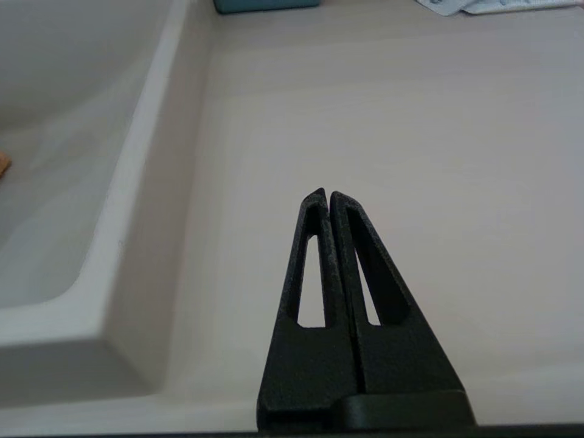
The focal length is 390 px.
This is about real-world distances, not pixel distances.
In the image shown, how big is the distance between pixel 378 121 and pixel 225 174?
4.88 inches

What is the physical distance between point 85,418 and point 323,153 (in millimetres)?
210

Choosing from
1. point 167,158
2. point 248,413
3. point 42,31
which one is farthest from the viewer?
point 42,31

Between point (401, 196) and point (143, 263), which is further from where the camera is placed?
point (401, 196)

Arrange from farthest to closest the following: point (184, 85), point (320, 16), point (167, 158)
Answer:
point (320, 16)
point (184, 85)
point (167, 158)

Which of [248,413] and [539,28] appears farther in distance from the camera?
[539,28]

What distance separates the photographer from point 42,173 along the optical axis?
35.3 centimetres

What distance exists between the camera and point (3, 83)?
39.0cm

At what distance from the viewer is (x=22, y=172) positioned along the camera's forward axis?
361 mm

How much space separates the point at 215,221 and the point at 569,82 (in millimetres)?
306

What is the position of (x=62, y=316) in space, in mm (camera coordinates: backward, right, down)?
(-150, -87, 37)

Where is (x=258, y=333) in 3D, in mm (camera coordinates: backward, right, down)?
(-203, -17, 59)

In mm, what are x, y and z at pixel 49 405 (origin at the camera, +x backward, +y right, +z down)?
(-191, -117, 90)

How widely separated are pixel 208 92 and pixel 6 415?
0.869 feet

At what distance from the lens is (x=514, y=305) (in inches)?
7.83

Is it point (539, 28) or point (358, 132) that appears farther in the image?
point (539, 28)

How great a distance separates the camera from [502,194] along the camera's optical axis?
0.807 ft

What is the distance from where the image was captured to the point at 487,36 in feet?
1.207

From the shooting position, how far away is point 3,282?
27.5cm

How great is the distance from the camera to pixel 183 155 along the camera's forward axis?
26.5 cm

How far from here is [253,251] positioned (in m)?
0.235

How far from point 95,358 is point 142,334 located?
0.078 feet

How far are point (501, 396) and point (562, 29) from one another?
365mm
